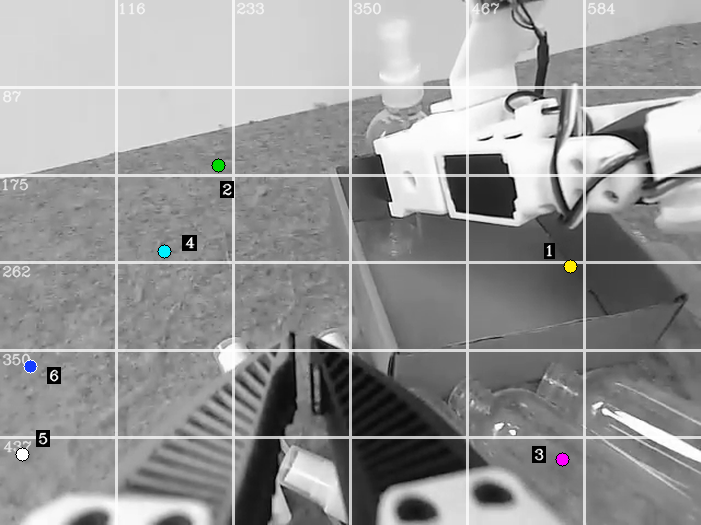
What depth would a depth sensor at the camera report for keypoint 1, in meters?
About 0.338 metres
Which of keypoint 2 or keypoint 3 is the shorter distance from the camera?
Keypoint 3
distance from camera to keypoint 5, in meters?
About 0.270 metres
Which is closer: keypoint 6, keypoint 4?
Keypoint 6
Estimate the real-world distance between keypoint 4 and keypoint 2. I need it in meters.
About 0.120 metres
